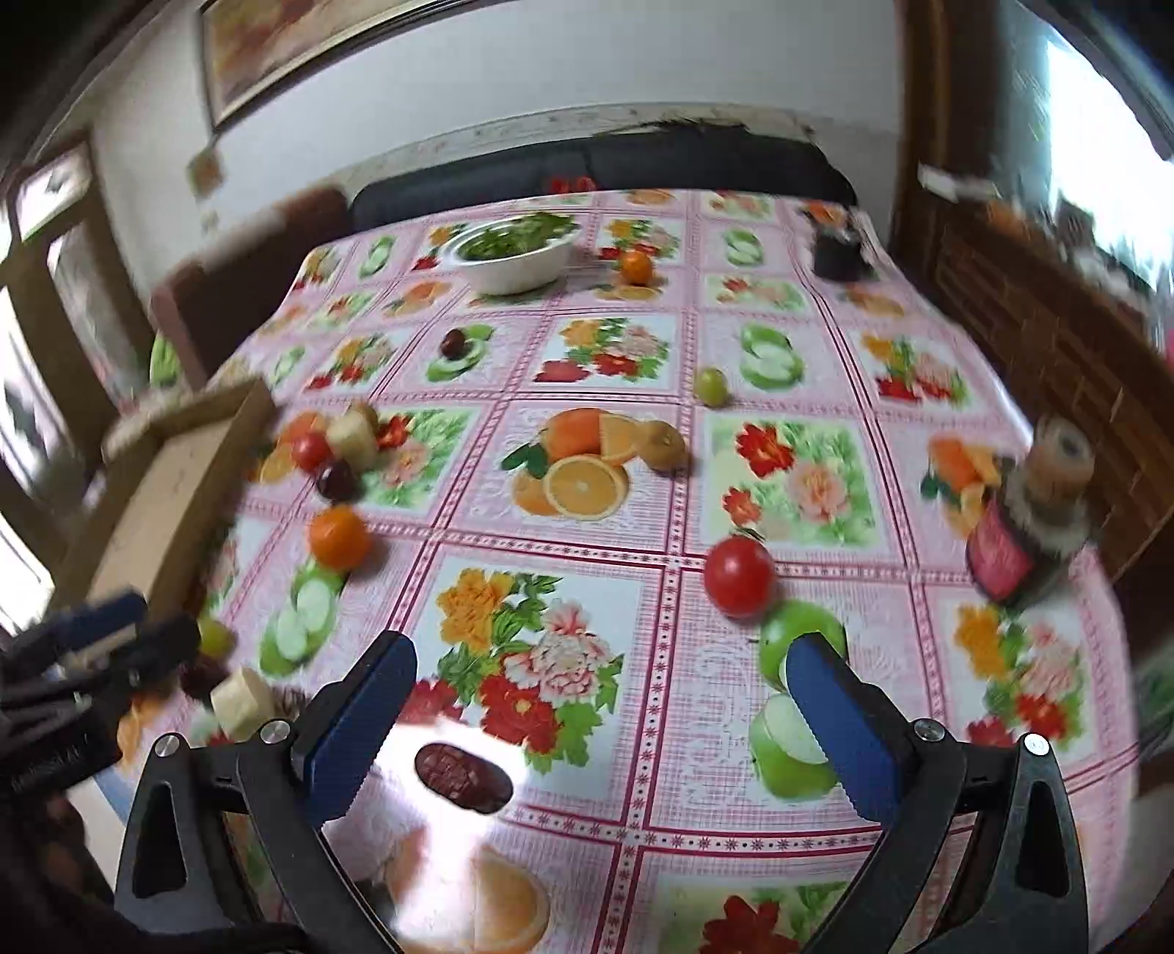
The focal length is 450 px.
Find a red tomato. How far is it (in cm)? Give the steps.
Location: (739, 568)
Edges: (739, 534), (739, 618)
Size in the image = 618 - 534 = 84 px
Physical size ~ 3.4 cm
Distance from the camera = focal length * physical size / size in the image = 450 * 3.4 / 84 = 18.2 cm
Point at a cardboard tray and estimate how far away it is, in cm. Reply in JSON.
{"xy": [213, 435], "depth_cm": 33.0}
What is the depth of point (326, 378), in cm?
36.8
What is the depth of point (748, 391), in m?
0.28
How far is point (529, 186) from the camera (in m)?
1.24
